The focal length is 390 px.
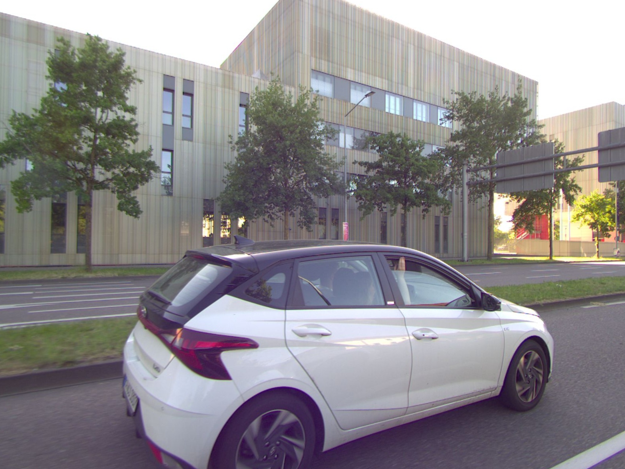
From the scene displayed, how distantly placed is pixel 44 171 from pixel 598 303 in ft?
65.4

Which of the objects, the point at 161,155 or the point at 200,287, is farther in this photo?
the point at 161,155

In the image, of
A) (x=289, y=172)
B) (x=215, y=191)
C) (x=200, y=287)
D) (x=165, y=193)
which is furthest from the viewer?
(x=215, y=191)

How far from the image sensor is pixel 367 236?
3549 centimetres

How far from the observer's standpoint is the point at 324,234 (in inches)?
1295

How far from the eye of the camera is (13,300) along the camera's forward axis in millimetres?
8829

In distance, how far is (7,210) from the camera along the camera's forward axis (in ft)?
68.5

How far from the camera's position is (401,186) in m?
28.4

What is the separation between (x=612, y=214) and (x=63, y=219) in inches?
2343

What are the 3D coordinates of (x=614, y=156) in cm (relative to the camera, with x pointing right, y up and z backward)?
(1801, 451, -2411)

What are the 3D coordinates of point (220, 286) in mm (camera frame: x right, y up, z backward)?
(-791, -433, -3316)

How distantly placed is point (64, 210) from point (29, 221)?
1.79 m

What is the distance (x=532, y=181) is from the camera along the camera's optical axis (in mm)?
28038

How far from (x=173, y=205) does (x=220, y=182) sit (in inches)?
149

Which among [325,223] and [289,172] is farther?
[325,223]

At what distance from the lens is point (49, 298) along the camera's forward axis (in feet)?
30.2

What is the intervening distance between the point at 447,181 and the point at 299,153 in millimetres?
20473

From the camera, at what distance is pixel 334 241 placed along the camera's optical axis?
110ft

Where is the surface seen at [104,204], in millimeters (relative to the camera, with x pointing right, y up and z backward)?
(-12816, 1763, -23551)

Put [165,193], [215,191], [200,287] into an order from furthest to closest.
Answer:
[215,191] > [165,193] > [200,287]

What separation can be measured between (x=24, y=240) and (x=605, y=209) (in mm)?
59770

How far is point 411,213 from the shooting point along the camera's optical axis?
38.8 m

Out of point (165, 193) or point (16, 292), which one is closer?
point (16, 292)
